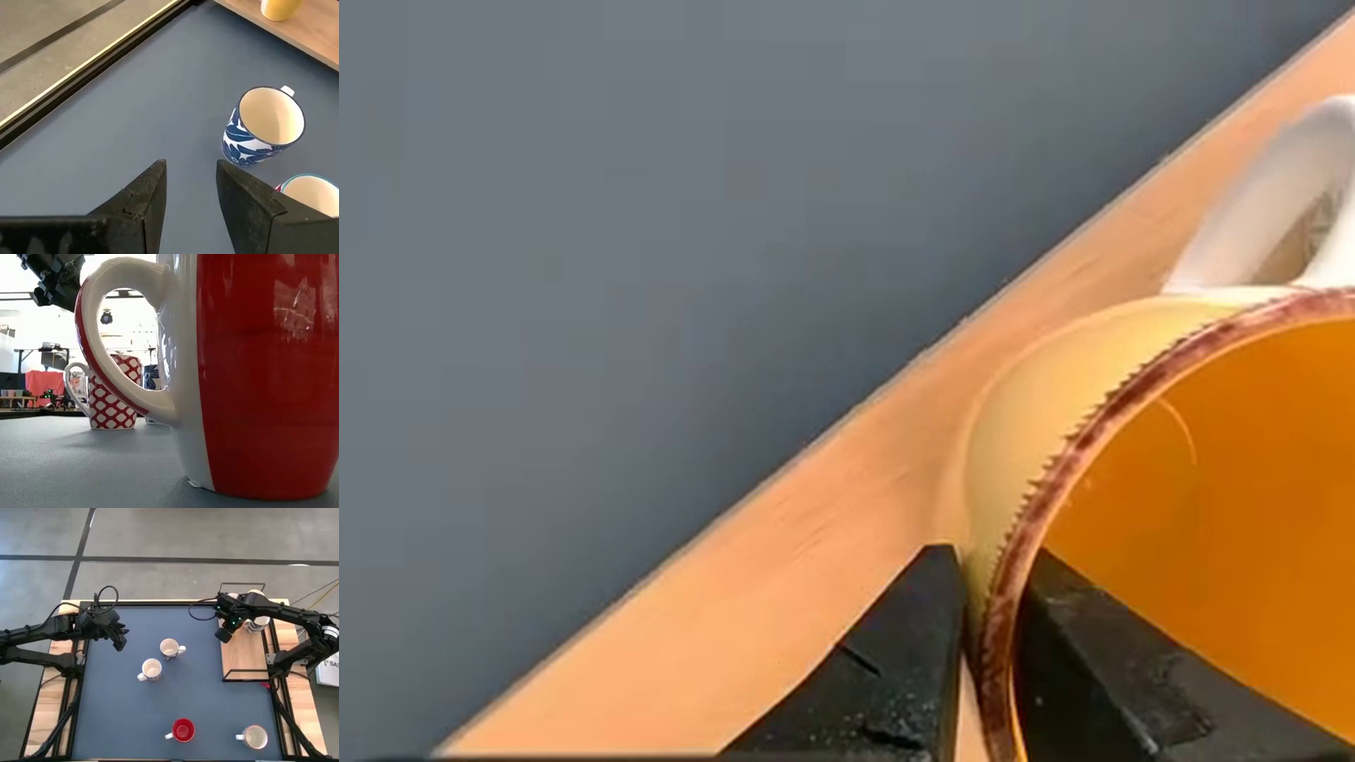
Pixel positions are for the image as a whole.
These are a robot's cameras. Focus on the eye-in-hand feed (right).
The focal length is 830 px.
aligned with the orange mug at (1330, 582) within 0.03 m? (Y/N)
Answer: N.
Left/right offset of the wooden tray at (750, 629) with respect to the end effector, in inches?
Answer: I'd say 2.0 in to the left.
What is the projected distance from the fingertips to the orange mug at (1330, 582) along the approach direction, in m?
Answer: Close to 0.019 m.
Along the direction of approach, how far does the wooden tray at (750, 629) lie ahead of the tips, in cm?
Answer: Approx. 7.7 cm.
